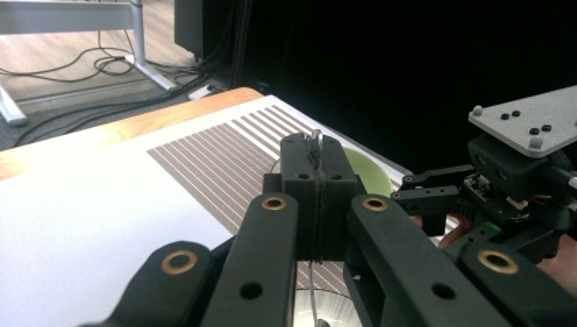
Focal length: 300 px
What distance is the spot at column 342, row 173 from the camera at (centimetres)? Maybe 9.1 cm.
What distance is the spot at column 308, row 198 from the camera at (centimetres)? Maybe 8.8 cm.
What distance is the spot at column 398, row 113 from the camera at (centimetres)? Maybe 127.6 cm.
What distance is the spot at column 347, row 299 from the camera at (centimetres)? Maybe 27.7 cm.
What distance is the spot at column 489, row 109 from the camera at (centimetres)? Maybe 19.1 cm.
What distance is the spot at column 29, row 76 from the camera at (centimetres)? Maybe 160.2 cm.
